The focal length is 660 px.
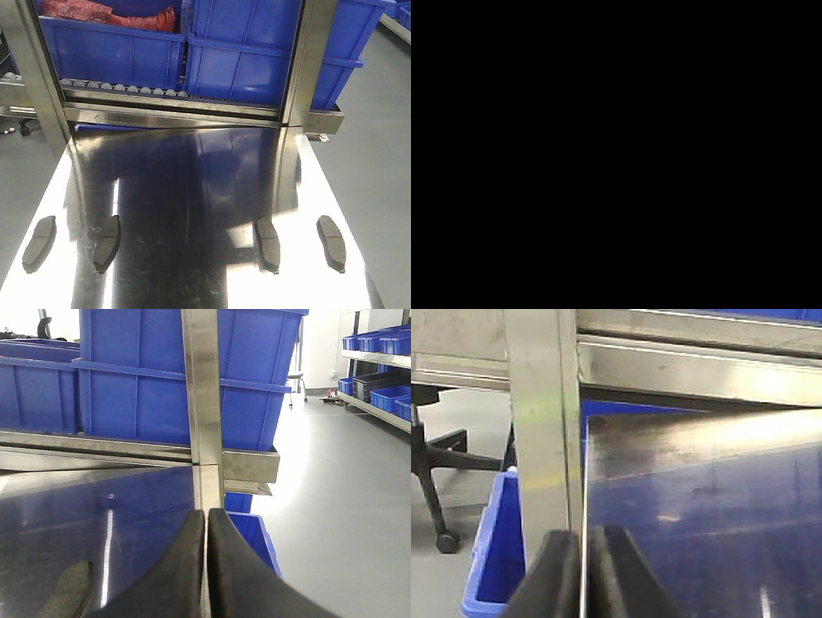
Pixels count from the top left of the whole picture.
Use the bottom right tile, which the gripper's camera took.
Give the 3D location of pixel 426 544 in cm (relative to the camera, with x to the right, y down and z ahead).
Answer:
(-51.2, 21.6, 177.1)

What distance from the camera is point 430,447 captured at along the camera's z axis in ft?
6.123

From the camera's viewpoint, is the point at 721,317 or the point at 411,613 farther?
the point at 411,613

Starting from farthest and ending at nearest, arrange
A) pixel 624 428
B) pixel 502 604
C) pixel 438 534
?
pixel 438 534 > pixel 502 604 > pixel 624 428

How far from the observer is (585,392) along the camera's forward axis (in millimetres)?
623

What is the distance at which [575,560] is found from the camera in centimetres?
10.4

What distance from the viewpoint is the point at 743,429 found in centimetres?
58.8

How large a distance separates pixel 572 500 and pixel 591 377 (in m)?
0.126

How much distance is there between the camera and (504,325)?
577mm

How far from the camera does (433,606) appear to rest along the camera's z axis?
1.554 m

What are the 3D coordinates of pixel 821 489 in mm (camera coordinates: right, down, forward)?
(150, 18, 493)

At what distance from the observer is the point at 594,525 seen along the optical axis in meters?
0.447

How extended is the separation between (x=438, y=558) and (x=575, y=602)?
1.699 meters

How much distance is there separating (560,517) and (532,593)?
569mm

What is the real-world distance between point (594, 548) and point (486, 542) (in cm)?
83.6

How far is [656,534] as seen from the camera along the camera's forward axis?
0.439m

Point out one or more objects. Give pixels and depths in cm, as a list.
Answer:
- table (707, 530): 44.4 cm

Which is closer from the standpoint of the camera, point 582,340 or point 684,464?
point 684,464
